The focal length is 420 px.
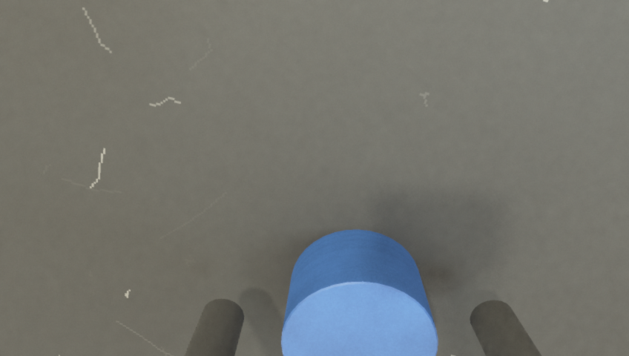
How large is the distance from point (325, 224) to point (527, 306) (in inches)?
3.29

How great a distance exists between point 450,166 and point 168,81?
9.5cm

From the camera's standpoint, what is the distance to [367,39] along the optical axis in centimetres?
12.6

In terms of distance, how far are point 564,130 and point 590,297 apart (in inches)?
2.66

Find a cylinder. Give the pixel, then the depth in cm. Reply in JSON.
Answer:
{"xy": [357, 300], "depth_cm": 12.4}

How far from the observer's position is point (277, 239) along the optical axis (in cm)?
15.4

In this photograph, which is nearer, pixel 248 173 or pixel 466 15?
pixel 466 15

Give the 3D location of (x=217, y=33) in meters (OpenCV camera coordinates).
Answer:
(-0.029, -0.044, 0.127)

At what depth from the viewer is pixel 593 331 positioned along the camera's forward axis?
16.2 cm

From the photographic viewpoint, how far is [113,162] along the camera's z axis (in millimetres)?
145

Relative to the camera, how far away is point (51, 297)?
0.169 m

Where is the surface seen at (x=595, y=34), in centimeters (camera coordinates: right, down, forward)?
(8.1, -4.1, 12.2)

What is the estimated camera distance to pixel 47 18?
12.8 cm

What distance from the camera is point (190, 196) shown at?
0.149m

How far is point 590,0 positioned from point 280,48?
0.292ft

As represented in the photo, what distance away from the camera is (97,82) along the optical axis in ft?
0.442
